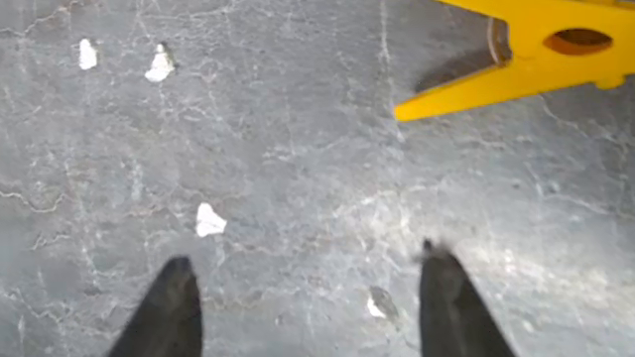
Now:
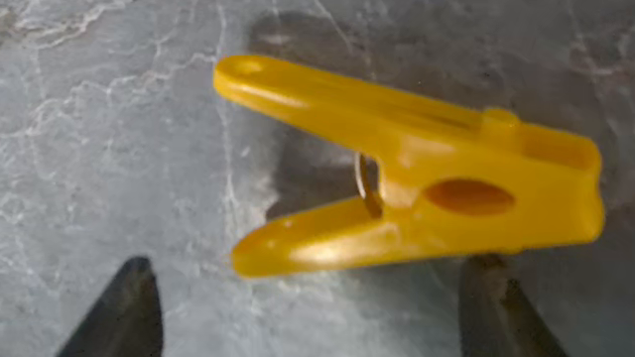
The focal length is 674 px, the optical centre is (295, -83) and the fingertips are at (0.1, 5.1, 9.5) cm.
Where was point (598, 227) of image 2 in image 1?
out of view
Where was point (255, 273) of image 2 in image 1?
[401, 110]
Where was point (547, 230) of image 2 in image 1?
out of view
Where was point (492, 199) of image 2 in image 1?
[595, 42]
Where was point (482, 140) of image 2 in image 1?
[587, 1]
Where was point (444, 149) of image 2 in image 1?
[558, 9]
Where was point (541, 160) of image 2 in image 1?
[633, 11]
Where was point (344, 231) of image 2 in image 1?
[476, 74]
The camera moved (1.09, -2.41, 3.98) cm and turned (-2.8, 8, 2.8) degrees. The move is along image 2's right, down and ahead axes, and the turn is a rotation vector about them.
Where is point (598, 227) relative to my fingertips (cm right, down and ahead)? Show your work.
Match in image 1: out of view, so can't triangulate
Depth by eye ≈ 8.5 cm
Right of the camera ≈ 3.8 cm
Down from the camera ≈ 3.7 cm
Offset = (right, down, depth) - fingertips = (3.8, 3.7, 8.5) - (0.1, 5.1, 9.5) = (3.7, -1.4, -1.0) cm
Would the fingertips close on that exact spot? maybe
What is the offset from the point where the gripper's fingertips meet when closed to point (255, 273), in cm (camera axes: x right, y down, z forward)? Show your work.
Match in image 1: (401, 110)
Lens distortion: small
With the camera's turn undone = (401, 110) rotated by (2.8, -8, -2.8) degrees = (314, 70)
Shift in y = 70 - 273 = -203 px
Pixels from centre = 70 - (-83) = 153 px
Depth = (focal length * move down - pixels from centre * move ahead) / shift = (674 * (-2.41) - 153 * 3.98) / (-203) = (-1624.34 - 608.94) / (-203) = -2233.28 / (-203) = 11.0 cm
Right of the camera ≈ -0.7 cm
Down from the camera ≈ 5.4 cm
Offset = (right, down, depth) - fingertips = (-0.7, 5.4, 11.0) - (0.1, 5.1, 9.5) = (-0.8, 0.3, 1.5) cm
Would the fingertips close on that exact spot? maybe
